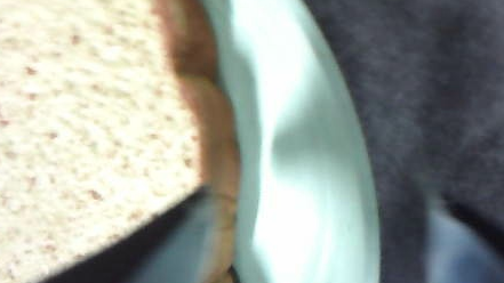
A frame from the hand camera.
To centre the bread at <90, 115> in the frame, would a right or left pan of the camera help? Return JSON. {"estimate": "left"}
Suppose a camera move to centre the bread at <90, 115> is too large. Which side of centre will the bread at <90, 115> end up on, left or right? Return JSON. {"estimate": "right"}
